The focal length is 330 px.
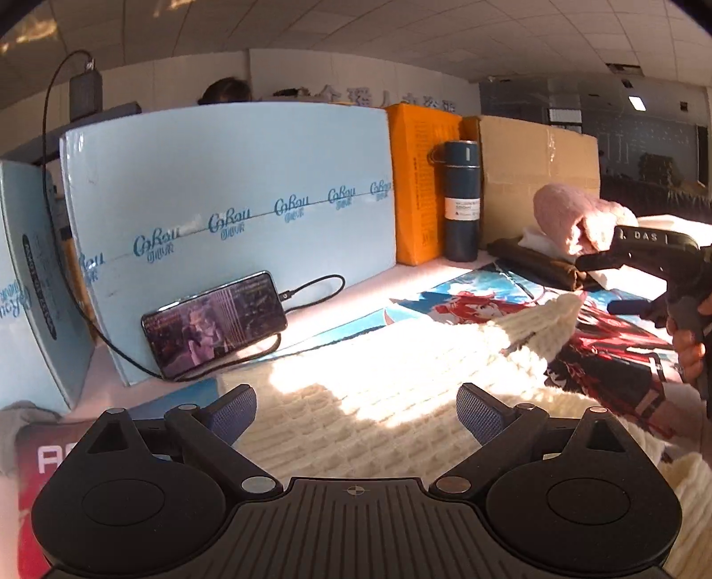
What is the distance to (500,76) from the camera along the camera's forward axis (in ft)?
14.07

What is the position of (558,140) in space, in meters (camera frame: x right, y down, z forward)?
(0.451, -0.374, 0.579)

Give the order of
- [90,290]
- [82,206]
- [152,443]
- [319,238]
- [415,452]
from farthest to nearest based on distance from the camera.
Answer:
[319,238] > [90,290] > [82,206] > [415,452] > [152,443]

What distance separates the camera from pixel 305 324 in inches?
15.58

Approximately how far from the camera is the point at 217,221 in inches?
12.69

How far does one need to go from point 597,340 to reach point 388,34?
421.3 cm

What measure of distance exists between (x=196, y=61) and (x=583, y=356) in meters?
4.30

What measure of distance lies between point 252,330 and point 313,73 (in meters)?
4.40

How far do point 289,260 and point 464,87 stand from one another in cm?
619.3

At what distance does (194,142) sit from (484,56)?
505.6cm

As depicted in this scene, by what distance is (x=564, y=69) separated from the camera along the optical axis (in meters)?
3.31

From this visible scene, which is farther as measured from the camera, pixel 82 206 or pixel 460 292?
pixel 460 292

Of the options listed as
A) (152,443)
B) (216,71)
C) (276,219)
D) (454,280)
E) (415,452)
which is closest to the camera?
(152,443)

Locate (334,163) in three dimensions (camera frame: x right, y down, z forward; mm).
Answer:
(-31, -193, 419)

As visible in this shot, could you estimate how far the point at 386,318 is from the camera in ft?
1.28

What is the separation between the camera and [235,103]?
298 millimetres

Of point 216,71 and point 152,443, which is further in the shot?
point 216,71

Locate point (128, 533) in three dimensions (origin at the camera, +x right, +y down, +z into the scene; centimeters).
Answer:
(-4.1, 4.1, 3.8)

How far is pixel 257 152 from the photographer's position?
0.34m

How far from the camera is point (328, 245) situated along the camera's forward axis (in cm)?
44.5

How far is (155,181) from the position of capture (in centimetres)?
26.3

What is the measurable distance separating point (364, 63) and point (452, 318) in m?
4.84

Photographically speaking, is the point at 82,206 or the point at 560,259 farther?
the point at 560,259
